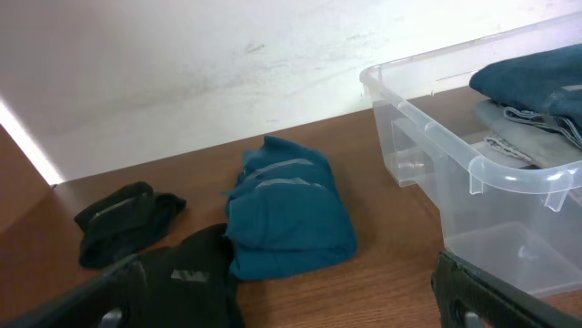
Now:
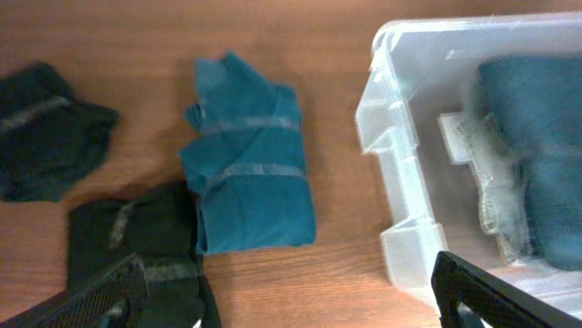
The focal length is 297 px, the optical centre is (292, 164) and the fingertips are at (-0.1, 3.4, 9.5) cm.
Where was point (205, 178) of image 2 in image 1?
[237, 197]
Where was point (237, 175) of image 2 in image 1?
[265, 185]
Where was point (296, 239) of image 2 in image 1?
[332, 241]
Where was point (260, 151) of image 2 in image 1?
[288, 174]
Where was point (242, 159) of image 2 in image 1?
[270, 179]
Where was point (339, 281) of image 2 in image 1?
[406, 302]
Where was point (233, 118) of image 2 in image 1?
[266, 166]
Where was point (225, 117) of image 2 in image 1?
[261, 167]
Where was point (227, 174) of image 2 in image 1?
[256, 187]
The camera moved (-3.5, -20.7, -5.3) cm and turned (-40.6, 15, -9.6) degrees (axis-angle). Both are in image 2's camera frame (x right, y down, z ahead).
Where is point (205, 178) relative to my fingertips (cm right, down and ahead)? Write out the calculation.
Match in image 1: (237, 197)
Lens distortion: small
Corrected for the turn = (237, 197) rotated by (40.6, -15, 9.6) degrees = (139, -72)
Parallax in y = -72 - 178 = -250 px
Pixels from centre = -72 - 164 = -236 px
Depth = (focal length · move down - pixels from centre · move ahead) / parallax = (297 · (-20.7) - (-236) · (-5.3)) / (-250) = (-6147.9 - 1250.8) / (-250) = -7398.7 / (-250) = 29.6 cm
Right of the camera ≈ -8.8 cm
Down from the camera ≈ 1.3 cm
From the fingertips = (right, down, depth) - fingertips = (-8.8, 1.3, 29.6) - (-0.1, 3.4, 9.5) = (-8.7, -2.1, 20.1) cm
Would closing now pinch that exact spot? no
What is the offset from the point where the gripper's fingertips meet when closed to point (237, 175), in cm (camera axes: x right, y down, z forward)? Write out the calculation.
Match in image 1: (265, 185)
Lens distortion: small
Corrected for the turn = (265, 185) rotated by (40.6, -15, 9.6) degrees = (179, -80)
Parallax in y = -80 - 175 = -255 px
Pixels from centre = -80 - 164 = -244 px
Depth = (focal length · move down - pixels from centre · move ahead) / parallax = (297 · (-20.7) - (-244) · (-5.3)) / (-255) = (-6147.9 - 1293.2) / (-255) = -7441.1 / (-255) = 29.2 cm
Right of the camera = (x - centre x) · depth / focal length = (237 - 292) · 29.2 / 297 = -5.4 cm
Down from the camera = (y - centre y) · depth / focal length = (175 - 164) · 29.2 / 297 = 1.1 cm
From the fingertips = (right, down, depth) - fingertips = (-5.4, 1.1, 29.2) - (-0.1, 3.4, 9.5) = (-5.3, -2.3, 19.7) cm
Would closing now pinch that exact spot? no
